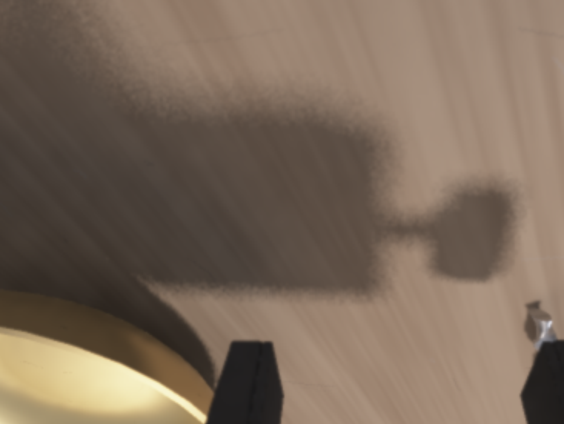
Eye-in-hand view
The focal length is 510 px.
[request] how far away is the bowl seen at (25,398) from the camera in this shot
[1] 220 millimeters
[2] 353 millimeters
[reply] [1]
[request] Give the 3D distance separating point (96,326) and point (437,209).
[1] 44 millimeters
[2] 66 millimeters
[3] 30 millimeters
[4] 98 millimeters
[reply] [4]
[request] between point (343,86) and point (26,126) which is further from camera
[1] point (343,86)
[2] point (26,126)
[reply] [2]
